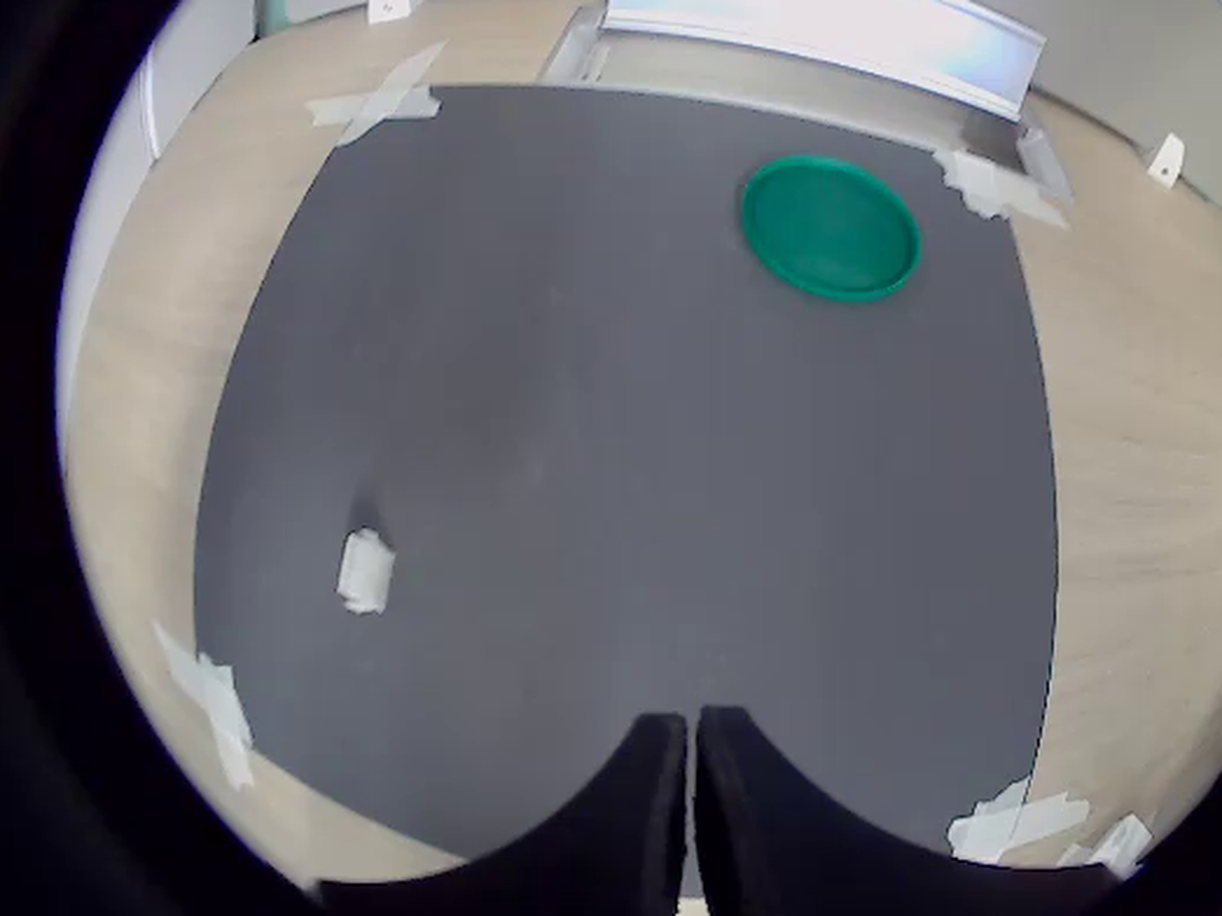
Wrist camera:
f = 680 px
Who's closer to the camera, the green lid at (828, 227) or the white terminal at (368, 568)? The white terminal.
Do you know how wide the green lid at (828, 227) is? Approximately 3.4 in.
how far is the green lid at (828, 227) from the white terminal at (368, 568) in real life Approximately 9.8 in.
